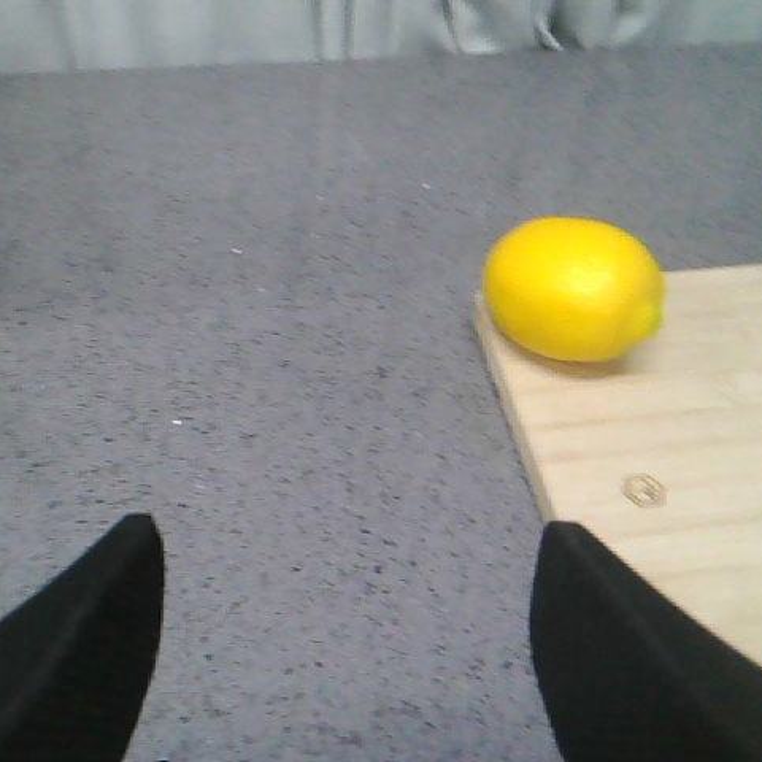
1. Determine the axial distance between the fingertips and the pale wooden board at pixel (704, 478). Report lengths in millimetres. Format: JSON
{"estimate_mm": 195}
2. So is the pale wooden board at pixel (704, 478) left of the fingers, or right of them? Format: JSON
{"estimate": "right"}
